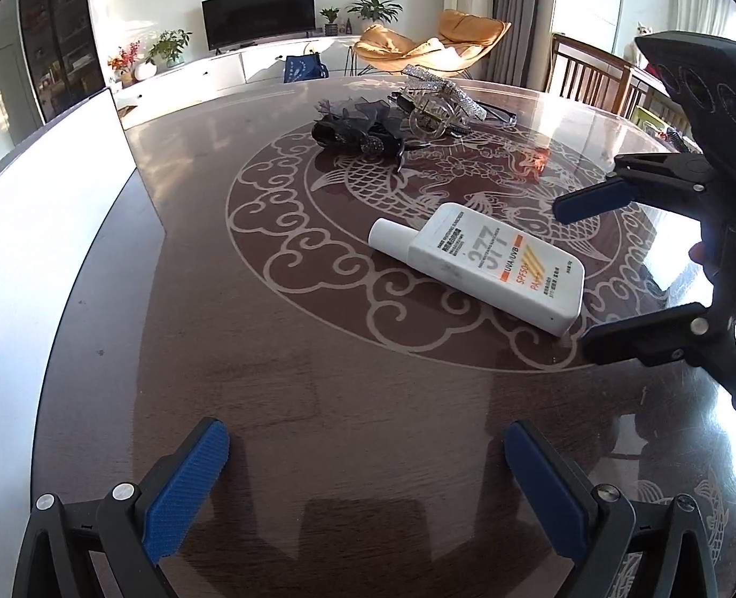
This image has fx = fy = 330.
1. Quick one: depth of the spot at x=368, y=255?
The distance from the camera to the spot at x=368, y=255 is 16.9 centimetres.
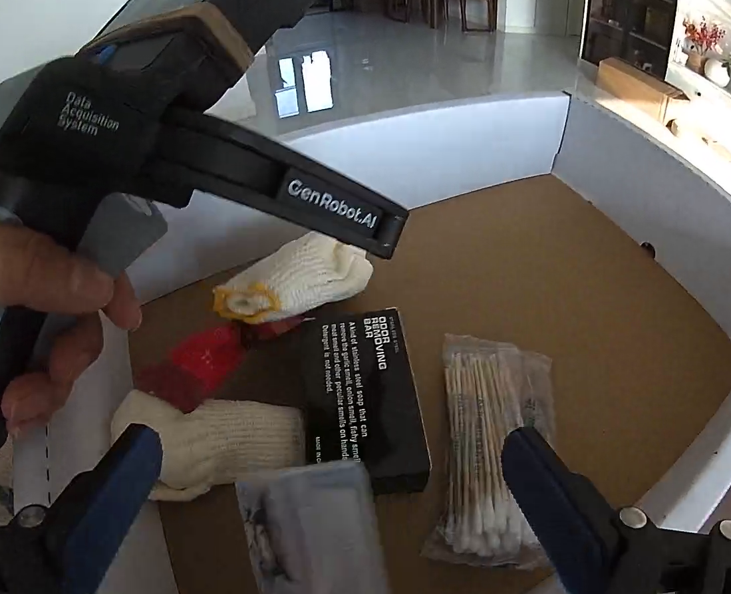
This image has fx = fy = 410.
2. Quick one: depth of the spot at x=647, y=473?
The distance from the camera to the spot at x=647, y=473 is 18.3 centimetres.
